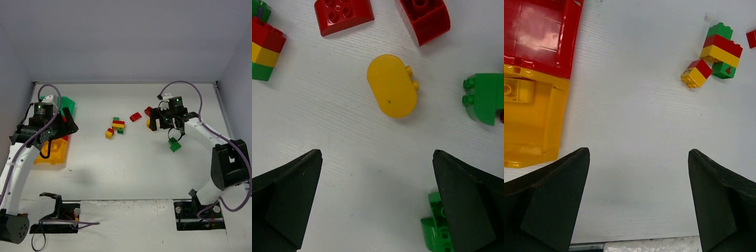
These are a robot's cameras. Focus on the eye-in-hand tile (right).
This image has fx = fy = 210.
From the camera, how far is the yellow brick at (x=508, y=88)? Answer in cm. 29.3 centimetres
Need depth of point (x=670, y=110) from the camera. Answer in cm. 37.5 centimetres
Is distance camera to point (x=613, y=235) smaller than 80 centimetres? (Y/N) Y
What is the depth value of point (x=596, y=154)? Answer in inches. 14.0 inches
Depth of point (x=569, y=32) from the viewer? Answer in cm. 28.4 centimetres
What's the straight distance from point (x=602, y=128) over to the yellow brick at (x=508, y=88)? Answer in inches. 5.8 inches
